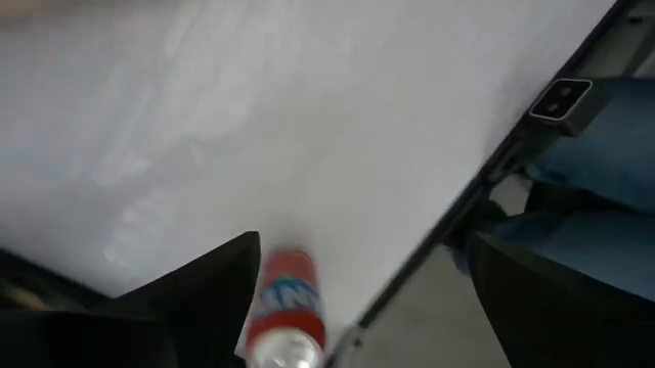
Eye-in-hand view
which is nearer, the spot at (452, 95) or the spot at (315, 322) Answer: The spot at (315, 322).
between the spot at (554, 288) and the spot at (219, 127) which is further from camera Answer: The spot at (219, 127), I'd say.
If I'm looking through this camera, how far away is the spot at (247, 164)? Answer: Close to 32.3 centimetres.
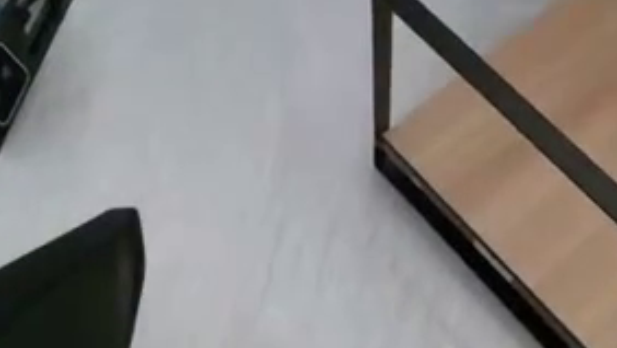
which is nearer, the spot at (576, 53) or the spot at (243, 114) Answer: The spot at (576, 53).
between the spot at (320, 106) and the spot at (110, 329) which is further from camera Answer: The spot at (320, 106), I'd say.
If I'm looking through this camera, how far away is the spot at (222, 235)? Answer: Close to 45.2 centimetres.
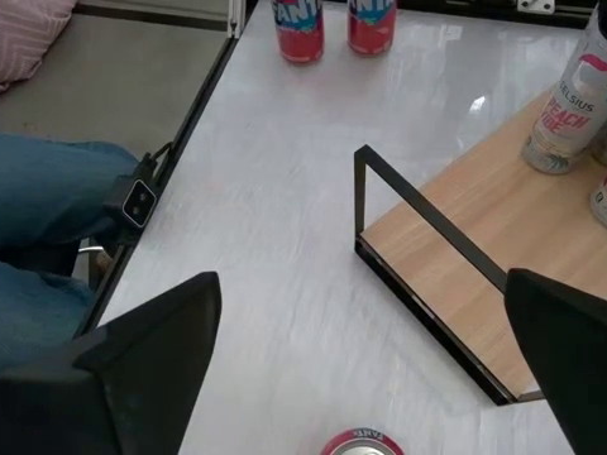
which is nearer, the spot at (183, 72) or the spot at (238, 309) Answer: The spot at (238, 309).
between the spot at (522, 348) and the spot at (106, 259) which is further from camera Answer: The spot at (106, 259), I'd say.
If I'm looking through this camera, how far away is the spot at (562, 367)? Answer: Close to 8.1 centimetres.
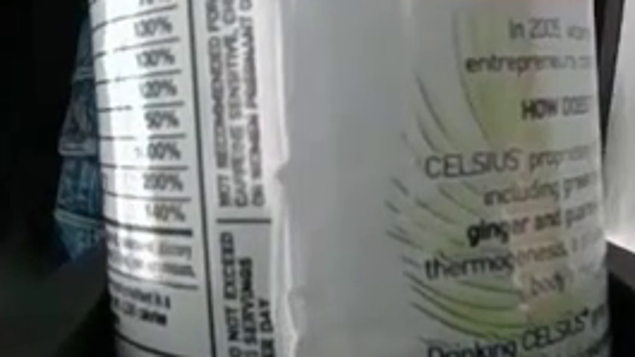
If I'm looking through this camera, how far away is the spot at (204, 137)? Answer: Close to 6.8 centimetres.
